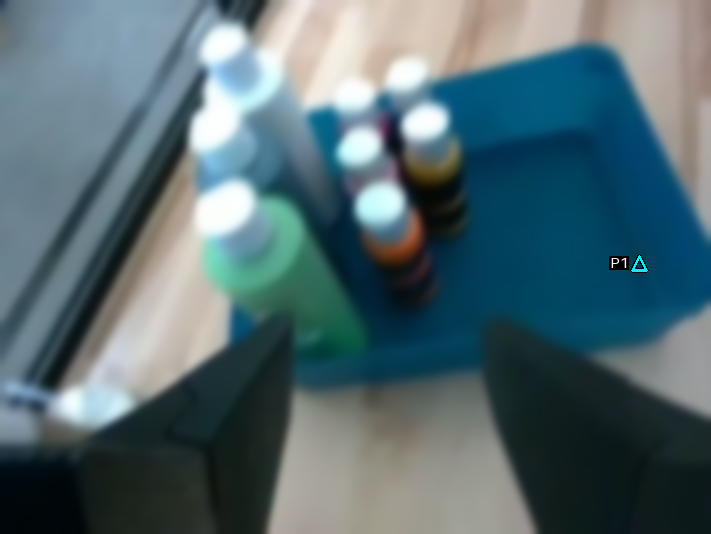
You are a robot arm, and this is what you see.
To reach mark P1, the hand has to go right.
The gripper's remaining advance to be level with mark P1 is 21 centimeters.
